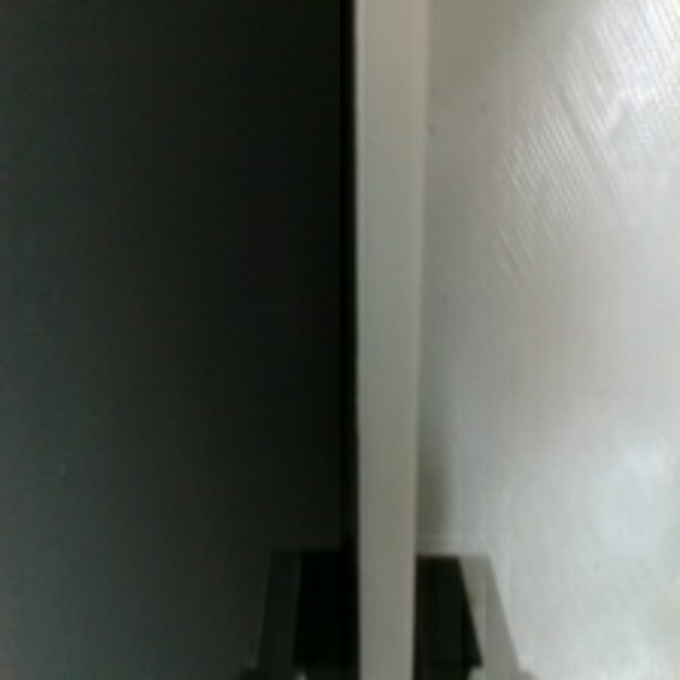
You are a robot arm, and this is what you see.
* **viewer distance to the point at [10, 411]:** 4.3 in
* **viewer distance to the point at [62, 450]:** 4.3 in
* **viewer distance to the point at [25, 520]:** 4.5 in
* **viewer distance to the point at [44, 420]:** 4.3 in
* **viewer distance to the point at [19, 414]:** 4.3 in
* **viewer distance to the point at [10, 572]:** 4.7 in
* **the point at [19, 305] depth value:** 4.0 in
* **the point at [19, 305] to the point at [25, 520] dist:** 1.3 in
